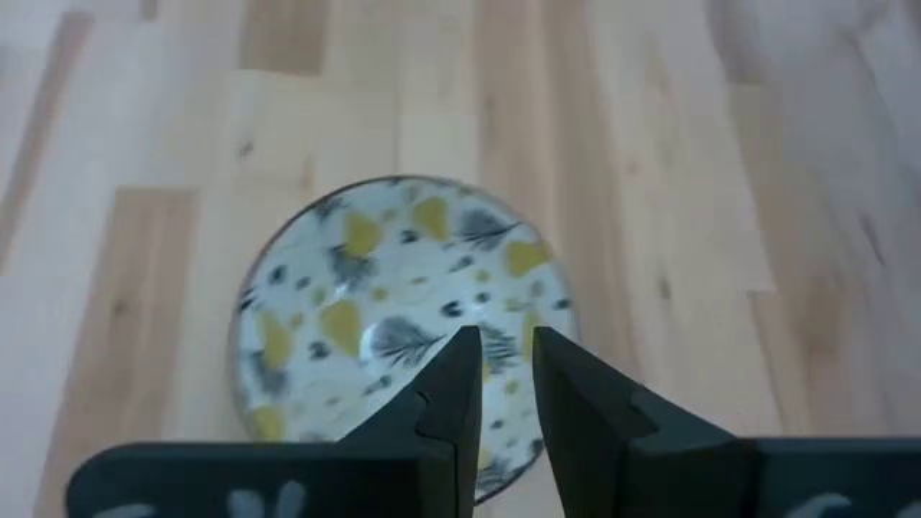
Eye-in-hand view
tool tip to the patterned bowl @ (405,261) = 106 mm
